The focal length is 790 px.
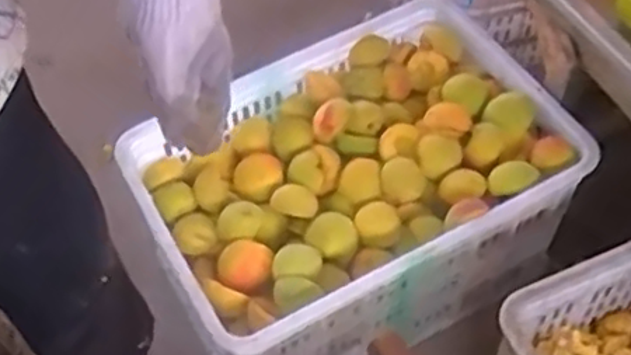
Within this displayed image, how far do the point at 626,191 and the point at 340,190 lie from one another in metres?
0.487

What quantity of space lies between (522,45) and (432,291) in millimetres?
450

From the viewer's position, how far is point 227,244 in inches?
38.69

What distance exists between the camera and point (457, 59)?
110.5 cm

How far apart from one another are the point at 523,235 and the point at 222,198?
1.320ft

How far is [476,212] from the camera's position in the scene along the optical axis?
93.8 centimetres

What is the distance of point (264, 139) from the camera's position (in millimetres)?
1086

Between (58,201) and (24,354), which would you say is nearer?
(58,201)

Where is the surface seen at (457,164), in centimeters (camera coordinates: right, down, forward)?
(17.9, -1.5, 101.9)

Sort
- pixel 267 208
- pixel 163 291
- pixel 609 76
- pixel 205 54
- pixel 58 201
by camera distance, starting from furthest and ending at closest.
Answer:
pixel 163 291
pixel 267 208
pixel 609 76
pixel 58 201
pixel 205 54

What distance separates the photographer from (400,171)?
3.363 ft

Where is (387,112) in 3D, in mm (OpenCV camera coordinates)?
(95, -86, 1074)

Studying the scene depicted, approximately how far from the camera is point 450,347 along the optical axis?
3.636 feet

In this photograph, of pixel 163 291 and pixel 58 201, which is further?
pixel 163 291

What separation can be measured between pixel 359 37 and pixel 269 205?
0.287 m

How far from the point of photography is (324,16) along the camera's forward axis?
156.2 centimetres

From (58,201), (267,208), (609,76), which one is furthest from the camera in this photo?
(267,208)

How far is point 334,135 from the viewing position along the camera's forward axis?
103.6cm

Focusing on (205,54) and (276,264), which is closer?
(205,54)

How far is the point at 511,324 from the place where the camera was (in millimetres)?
847

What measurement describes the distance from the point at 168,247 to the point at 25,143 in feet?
1.092

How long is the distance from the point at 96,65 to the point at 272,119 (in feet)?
1.023

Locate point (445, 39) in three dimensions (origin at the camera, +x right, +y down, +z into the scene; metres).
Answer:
(0.178, -0.190, 1.116)
